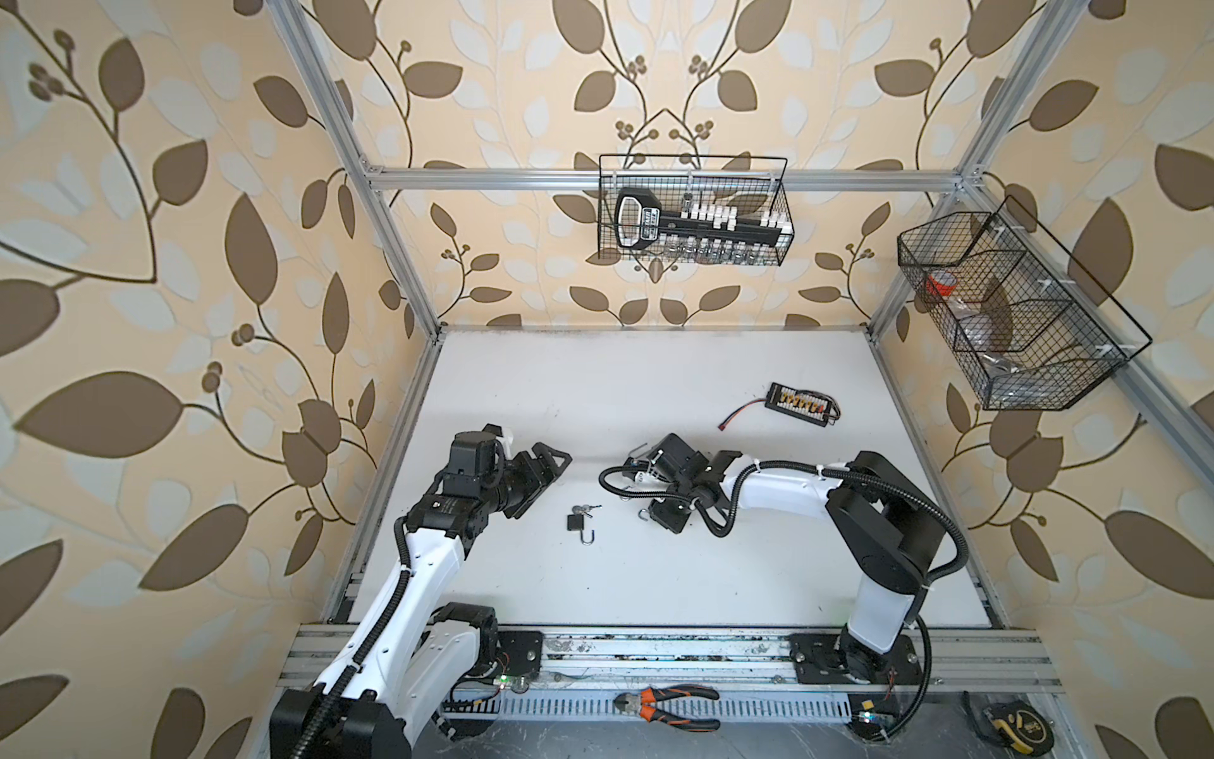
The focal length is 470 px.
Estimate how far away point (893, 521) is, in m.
0.50
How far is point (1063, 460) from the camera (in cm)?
73.8
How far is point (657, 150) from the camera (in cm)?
89.2
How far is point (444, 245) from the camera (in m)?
1.08
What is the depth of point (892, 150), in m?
0.91
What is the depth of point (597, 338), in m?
1.22
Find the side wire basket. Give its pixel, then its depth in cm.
(1033, 328), 74.2 cm
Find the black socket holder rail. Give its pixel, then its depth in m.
(641, 215), 0.851 m
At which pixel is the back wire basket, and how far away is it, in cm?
(704, 210), 83.2 cm
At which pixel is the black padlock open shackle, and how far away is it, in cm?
(575, 522), 89.9 cm
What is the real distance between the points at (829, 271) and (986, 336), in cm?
38.5
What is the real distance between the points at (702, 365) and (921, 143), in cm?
63.1
